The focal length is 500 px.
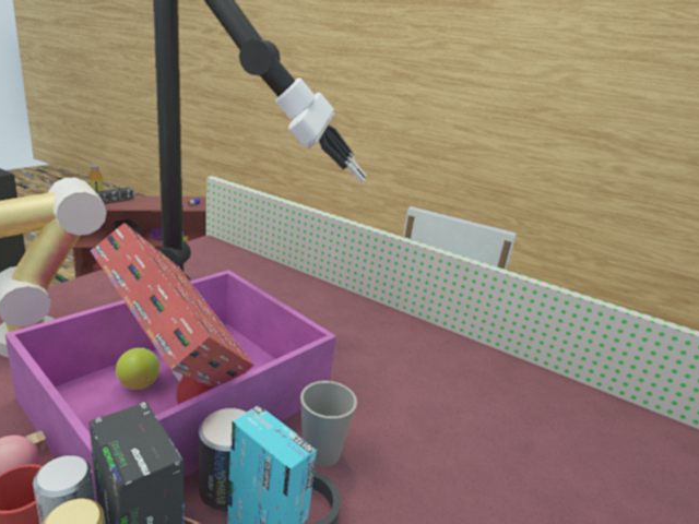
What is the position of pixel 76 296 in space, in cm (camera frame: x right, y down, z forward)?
(-59.1, 7.5, 107.0)

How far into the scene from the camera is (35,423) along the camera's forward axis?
716 mm

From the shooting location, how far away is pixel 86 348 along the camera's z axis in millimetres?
823

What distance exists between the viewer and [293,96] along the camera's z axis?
2.898ft

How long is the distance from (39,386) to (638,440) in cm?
94.4

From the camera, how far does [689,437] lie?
0.911 meters

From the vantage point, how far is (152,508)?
49.6 cm

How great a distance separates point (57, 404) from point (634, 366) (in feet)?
3.149

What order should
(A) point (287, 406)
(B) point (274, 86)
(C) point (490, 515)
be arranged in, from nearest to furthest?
(C) point (490, 515)
(A) point (287, 406)
(B) point (274, 86)

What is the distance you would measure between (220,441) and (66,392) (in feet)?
1.166

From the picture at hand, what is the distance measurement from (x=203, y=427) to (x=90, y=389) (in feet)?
1.006

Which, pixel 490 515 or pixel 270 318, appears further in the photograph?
pixel 270 318

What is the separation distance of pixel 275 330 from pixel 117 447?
17.57 inches

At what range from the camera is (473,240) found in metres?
1.947

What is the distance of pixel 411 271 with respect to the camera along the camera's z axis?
3.786ft

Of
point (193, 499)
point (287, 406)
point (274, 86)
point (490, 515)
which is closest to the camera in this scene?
point (193, 499)

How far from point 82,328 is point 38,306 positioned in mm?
111

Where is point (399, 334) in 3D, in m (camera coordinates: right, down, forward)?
(0.107, 0.158, 1.100)

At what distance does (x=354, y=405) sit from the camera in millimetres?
712

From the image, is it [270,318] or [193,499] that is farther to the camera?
[270,318]

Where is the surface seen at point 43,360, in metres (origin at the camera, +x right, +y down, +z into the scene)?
(-0.481, 0.155, 0.773)

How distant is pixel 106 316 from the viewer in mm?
829
